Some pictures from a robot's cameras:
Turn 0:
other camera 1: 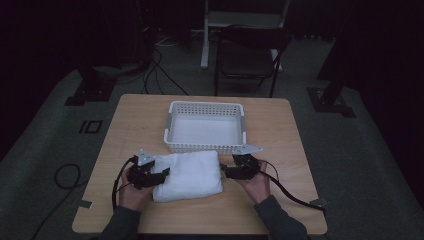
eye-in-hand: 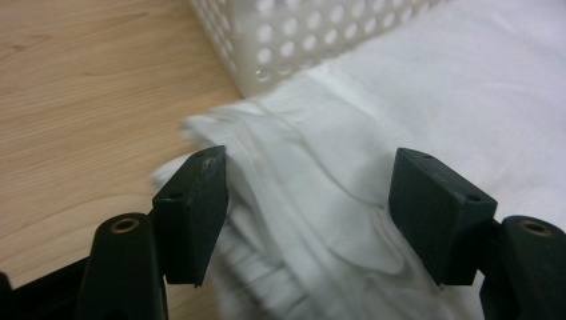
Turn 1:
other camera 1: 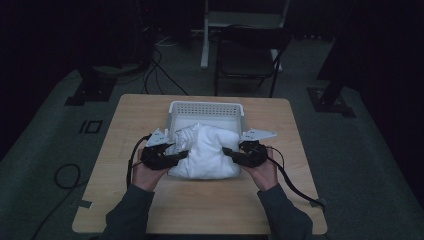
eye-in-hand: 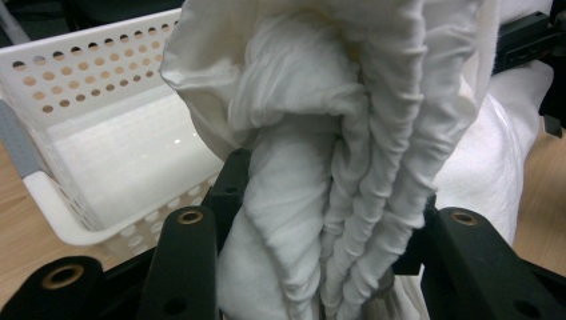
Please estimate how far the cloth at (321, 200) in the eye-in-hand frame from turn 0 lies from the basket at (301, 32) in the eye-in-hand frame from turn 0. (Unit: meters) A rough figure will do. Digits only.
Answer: 0.10
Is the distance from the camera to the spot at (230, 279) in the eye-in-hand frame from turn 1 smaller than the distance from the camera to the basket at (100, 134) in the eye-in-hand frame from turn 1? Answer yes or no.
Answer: yes
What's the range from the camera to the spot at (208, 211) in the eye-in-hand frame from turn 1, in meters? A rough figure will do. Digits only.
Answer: 0.07
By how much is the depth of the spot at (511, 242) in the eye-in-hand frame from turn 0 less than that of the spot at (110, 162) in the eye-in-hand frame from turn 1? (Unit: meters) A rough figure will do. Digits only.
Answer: 0.22
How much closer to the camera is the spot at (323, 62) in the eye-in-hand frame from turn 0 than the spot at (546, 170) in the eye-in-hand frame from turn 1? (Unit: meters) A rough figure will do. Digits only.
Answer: 0.15
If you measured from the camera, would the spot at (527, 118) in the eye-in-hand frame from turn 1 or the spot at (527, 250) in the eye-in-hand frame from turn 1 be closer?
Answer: spot at (527, 118) in the eye-in-hand frame from turn 1
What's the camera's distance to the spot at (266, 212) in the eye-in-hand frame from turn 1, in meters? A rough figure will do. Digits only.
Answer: 0.07
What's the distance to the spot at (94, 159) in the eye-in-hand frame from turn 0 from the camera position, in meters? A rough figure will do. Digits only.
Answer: 0.17
